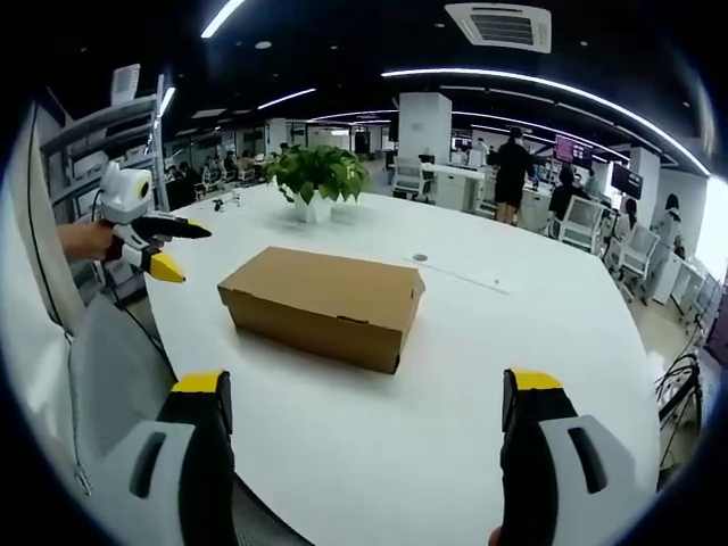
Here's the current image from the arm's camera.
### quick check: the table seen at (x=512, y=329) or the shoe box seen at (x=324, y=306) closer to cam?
The shoe box, by the look of it.

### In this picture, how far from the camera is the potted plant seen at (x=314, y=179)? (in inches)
Roughly 29.8 inches from the viewpoint.

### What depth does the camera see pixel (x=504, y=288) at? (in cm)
Close to 50.0 centimetres.

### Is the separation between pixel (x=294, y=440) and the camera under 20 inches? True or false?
True

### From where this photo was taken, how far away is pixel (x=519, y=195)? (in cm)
Approximately 227.8 centimetres.

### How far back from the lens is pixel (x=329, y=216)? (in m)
Somewhere near 0.921 metres.

